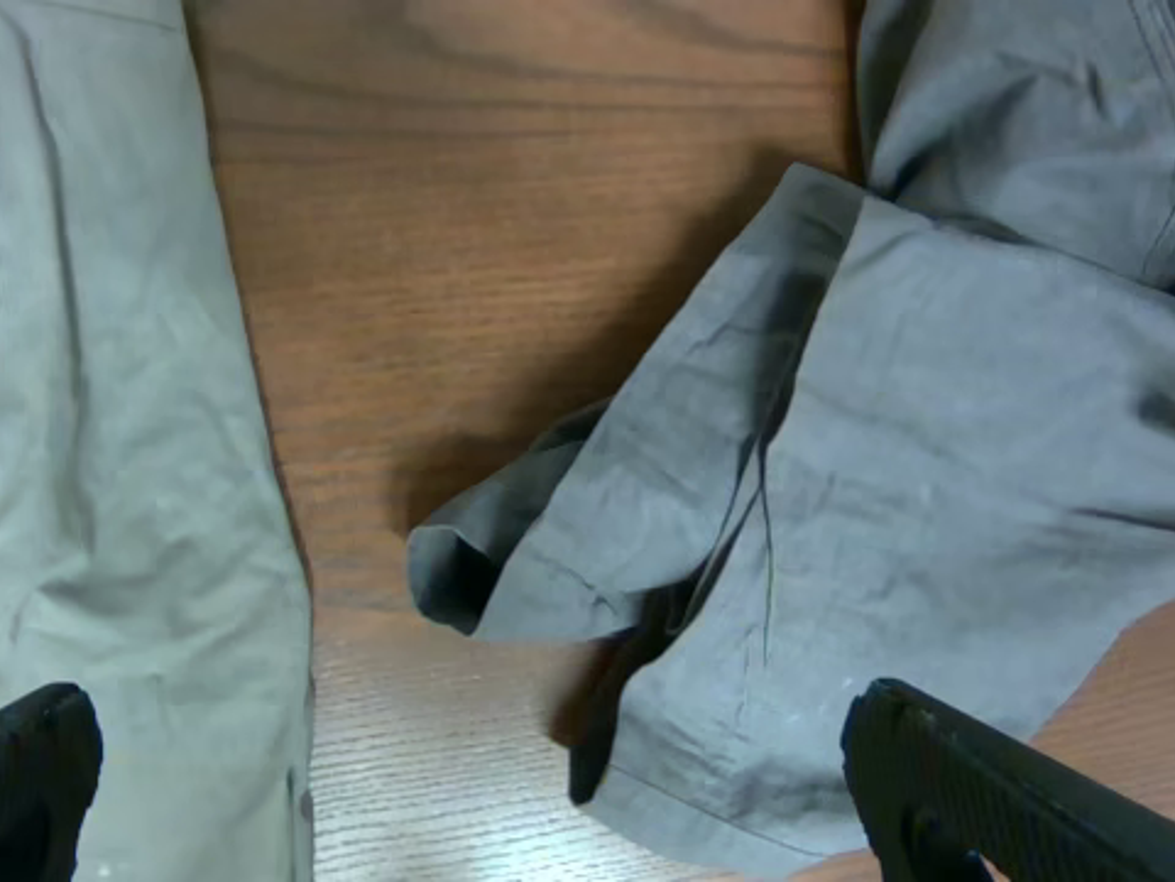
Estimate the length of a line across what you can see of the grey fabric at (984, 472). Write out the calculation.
Physical size ≈ 21.5 cm
Edge pixels: (728, 249), (1144, 611)
Size in pixels = √((1144 − 728)² + (611 − 249)²) = 551 px
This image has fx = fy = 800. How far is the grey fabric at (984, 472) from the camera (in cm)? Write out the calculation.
Depth = focal length × physical size ÷ size in pixels = 800 × 21.5 ÷ 551 = 31.2 cm
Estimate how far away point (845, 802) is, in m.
0.304
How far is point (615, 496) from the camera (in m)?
0.274
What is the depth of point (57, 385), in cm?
27.4
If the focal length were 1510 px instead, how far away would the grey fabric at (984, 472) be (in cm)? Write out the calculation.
Depth = focal length × physical size ÷ size in pixels = 1510 × 21.5 ÷ 551 = 58.9 cm
